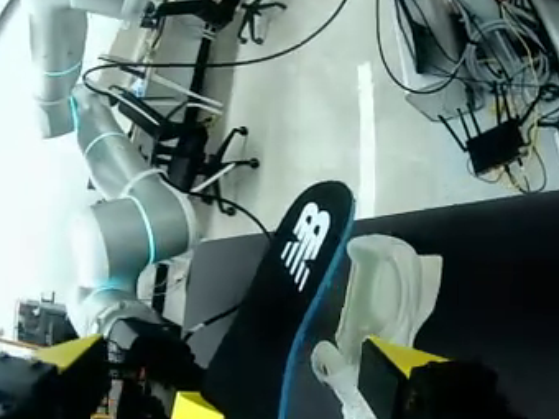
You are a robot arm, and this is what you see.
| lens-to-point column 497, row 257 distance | 0.34m |
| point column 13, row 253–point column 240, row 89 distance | 2.50m |
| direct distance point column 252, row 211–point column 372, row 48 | 1.26m |
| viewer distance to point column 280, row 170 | 2.13m |
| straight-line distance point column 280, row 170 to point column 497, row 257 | 1.83m |
